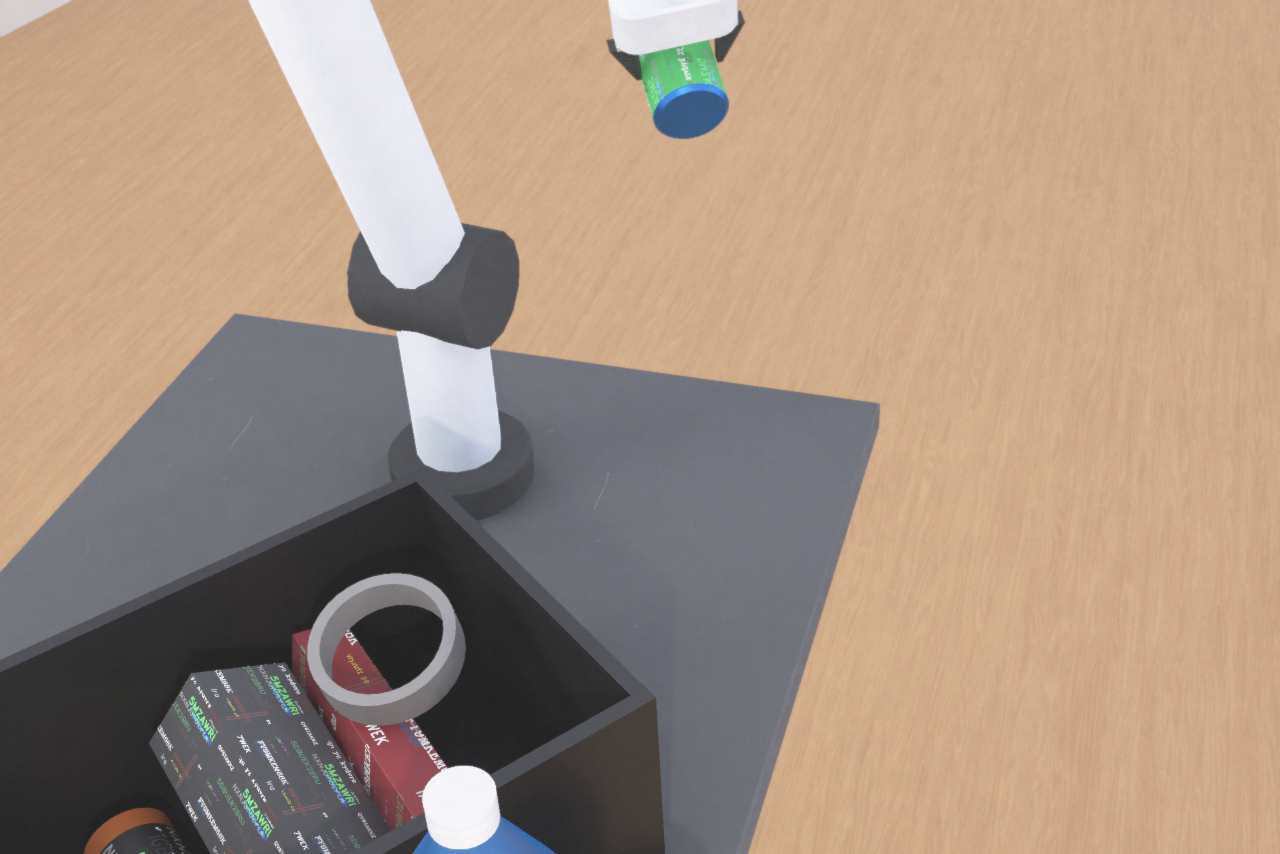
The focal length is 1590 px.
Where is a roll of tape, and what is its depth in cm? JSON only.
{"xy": [363, 604], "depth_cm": 98.4}
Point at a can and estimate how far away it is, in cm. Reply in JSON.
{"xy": [684, 90], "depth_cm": 148.4}
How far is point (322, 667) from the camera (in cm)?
94.4
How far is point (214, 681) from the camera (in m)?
0.936
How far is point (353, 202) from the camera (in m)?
1.086
